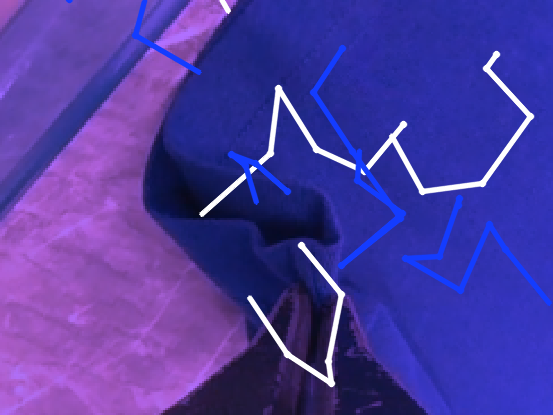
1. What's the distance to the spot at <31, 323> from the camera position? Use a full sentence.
From the viewpoint of this photo, the spot at <31, 323> is 19.2cm away.
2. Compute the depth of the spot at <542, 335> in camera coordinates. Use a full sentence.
The z-distance from the camera to the spot at <542, 335> is 25.0cm.
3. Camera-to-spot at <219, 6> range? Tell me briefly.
The spot at <219, 6> lies at roughly 17.5cm from the camera.
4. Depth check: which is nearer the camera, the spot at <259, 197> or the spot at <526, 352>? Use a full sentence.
Comparing the spot at <259, 197> with the spot at <526, 352>, the nearer to the camera is the spot at <259, 197>.
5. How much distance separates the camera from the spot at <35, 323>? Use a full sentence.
The range from the camera to the spot at <35, 323> is 19.3cm.
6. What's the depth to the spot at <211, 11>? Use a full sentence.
As far as I can tell, the spot at <211, 11> is 17.5cm from the camera.
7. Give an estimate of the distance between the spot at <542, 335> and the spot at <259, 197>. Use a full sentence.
The distance from the spot at <542, 335> to the spot at <259, 197> is 13.3cm.
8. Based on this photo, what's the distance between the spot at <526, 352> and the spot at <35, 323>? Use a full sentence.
The straight-line distance between the spot at <526, 352> and the spot at <35, 323> is 16.5cm.
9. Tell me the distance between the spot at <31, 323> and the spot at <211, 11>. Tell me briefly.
The spot at <31, 323> and the spot at <211, 11> are 9.3cm apart.
